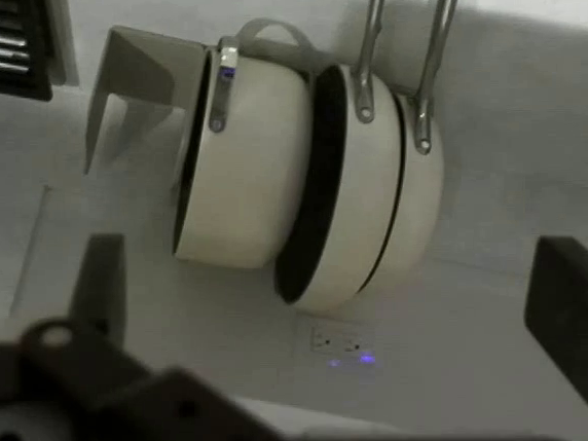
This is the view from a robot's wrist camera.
<question>Calculate the distance from point (258, 259) to point (567, 207). Answer in meters. Answer in JSON.</question>
<answer>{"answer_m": 0.532}</answer>
<question>Identify whichever of point (26, 116) and point (258, 259) lies farther from the camera. Answer in JSON.</question>
<answer>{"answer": "point (26, 116)"}</answer>
<question>point (186, 108) or point (216, 57) nearer to camera
Answer in JSON.</question>
<answer>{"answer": "point (216, 57)"}</answer>
<question>Let me know the depth of point (528, 366). Answer in meters. Answer in JSON.</question>
<answer>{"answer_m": 1.090}</answer>
<question>Point (567, 207) is how far from the camera, in meters? Answer in JSON.</question>
<answer>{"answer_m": 1.184}</answer>
<question>Is point (376, 188) less than 0.54 m away from where the picture was taken? Answer in JSON.</question>
<answer>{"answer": false}</answer>
